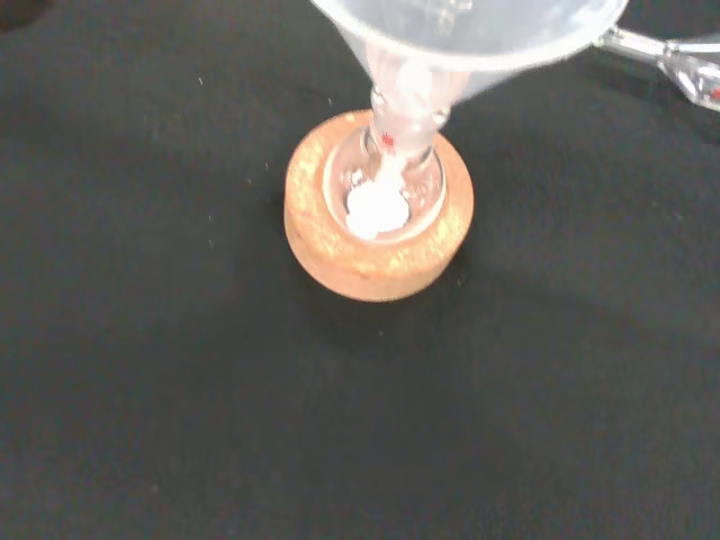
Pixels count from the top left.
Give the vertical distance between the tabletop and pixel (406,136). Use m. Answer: 0.083
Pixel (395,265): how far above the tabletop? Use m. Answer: 0.027
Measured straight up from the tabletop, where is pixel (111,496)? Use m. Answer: 0.000
